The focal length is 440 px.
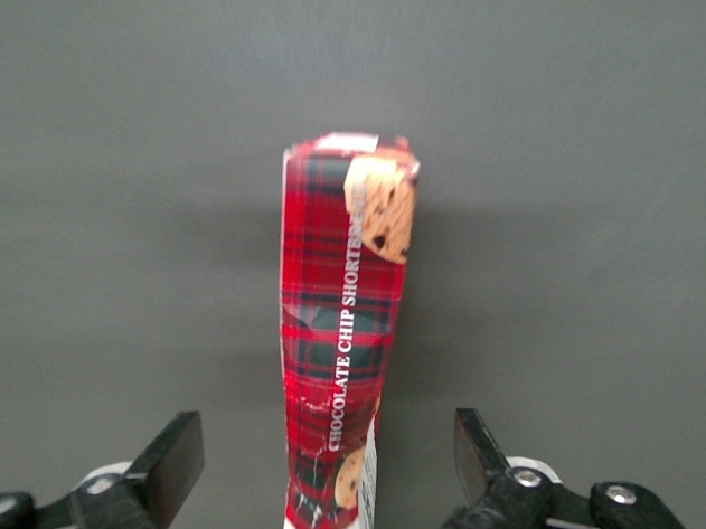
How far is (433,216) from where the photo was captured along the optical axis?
0.239 metres

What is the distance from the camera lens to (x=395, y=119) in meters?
0.224

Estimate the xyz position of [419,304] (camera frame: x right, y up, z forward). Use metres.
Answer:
(0.039, -0.024, 0.255)

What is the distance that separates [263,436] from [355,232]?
0.626 feet

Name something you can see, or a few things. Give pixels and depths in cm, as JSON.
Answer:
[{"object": "box", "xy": [340, 322], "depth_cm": 15.7}]

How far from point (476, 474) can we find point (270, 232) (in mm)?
165

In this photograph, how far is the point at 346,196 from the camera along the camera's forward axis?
144 millimetres

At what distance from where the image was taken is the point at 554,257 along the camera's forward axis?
245mm

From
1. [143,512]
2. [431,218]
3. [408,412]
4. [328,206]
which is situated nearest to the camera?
[143,512]

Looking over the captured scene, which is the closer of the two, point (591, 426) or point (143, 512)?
point (143, 512)

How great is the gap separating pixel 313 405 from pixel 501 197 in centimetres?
15.0

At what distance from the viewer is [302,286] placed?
6.16 inches

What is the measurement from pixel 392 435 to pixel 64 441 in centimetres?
21.5

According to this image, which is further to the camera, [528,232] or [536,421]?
[536,421]

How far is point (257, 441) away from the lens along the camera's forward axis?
28.2 centimetres

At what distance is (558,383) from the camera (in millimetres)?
268

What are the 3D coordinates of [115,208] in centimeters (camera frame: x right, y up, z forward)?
(-13.0, 3.1, 23.9)

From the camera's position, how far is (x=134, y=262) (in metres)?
0.248
